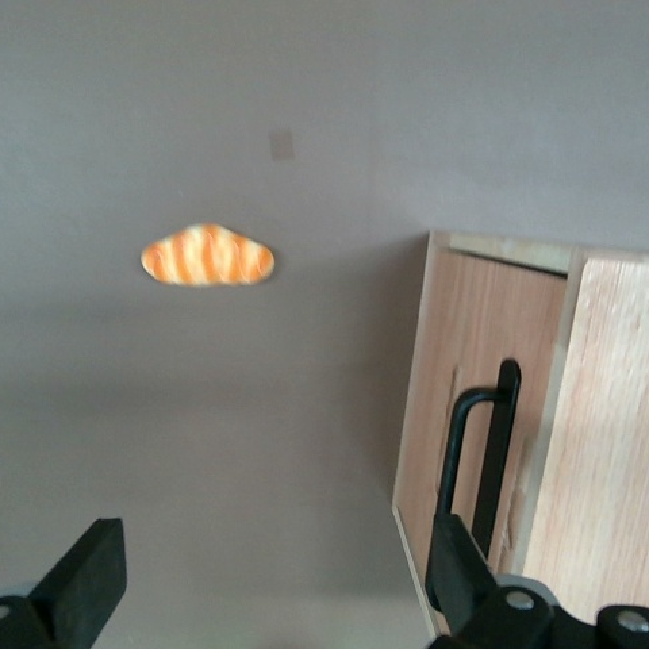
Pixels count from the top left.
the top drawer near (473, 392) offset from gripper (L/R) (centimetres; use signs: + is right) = 11.5
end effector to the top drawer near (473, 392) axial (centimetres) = 17.2
